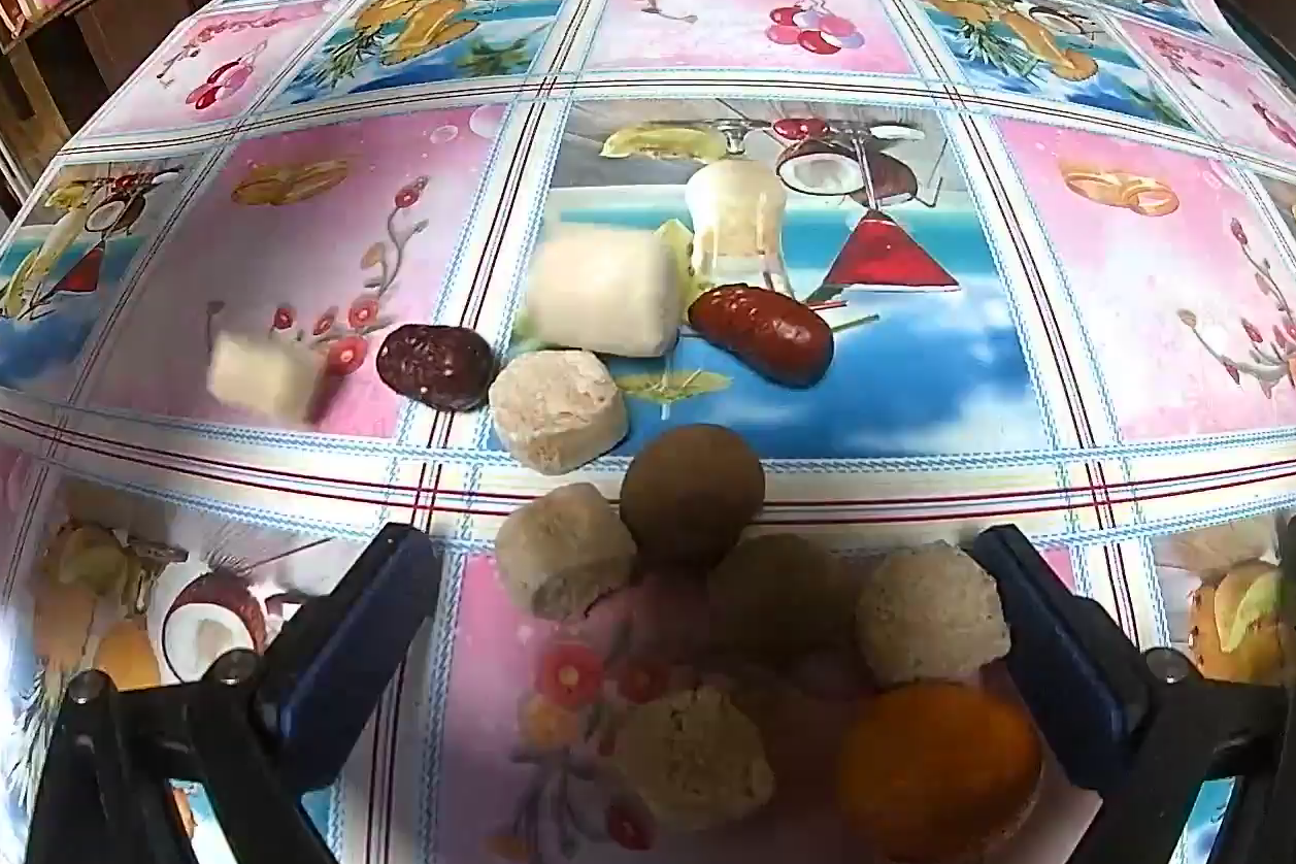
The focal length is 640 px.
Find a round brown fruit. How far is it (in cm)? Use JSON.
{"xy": [695, 488], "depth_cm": 10.6}
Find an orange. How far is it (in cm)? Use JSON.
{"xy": [941, 763], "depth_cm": 7.0}
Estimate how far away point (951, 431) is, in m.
0.130
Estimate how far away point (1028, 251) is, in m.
0.163
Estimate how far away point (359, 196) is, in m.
0.177
